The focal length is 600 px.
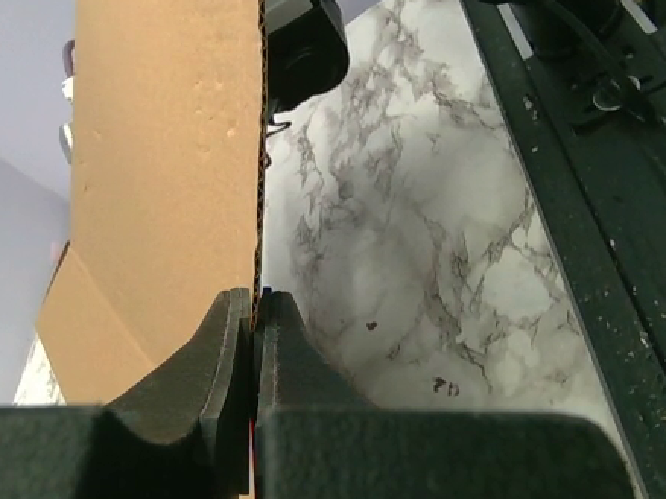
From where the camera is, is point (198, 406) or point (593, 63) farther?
point (593, 63)

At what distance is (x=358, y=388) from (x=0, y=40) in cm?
70.3

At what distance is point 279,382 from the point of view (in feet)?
0.29

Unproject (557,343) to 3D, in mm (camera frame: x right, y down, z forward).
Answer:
(131, 55, 362)

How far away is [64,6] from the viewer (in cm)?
74.5

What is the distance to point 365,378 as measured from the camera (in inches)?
17.10

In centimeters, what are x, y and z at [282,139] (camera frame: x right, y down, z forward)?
(-6.1, -13.0, 69.6)

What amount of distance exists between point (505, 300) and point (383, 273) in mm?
109

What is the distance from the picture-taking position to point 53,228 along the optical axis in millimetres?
962

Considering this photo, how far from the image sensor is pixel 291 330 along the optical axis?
0.12 metres

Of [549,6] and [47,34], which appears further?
[47,34]

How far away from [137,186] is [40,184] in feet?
2.78

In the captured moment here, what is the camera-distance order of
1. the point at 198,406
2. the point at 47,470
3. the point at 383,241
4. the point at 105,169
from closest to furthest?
the point at 47,470 < the point at 198,406 < the point at 105,169 < the point at 383,241

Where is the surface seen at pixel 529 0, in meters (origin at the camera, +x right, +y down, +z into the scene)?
(0.136, -0.172, 0.416)

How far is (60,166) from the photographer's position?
37.26 inches

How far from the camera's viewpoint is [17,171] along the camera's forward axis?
3.095 feet

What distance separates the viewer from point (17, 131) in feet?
2.92

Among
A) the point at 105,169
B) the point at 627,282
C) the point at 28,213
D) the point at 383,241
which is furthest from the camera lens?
the point at 28,213

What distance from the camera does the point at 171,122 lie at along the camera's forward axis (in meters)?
0.21

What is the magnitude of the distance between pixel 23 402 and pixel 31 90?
1.459ft

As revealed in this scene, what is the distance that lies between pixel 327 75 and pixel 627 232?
227mm

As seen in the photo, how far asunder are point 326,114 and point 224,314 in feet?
1.85

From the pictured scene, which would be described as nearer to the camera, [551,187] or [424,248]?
[551,187]
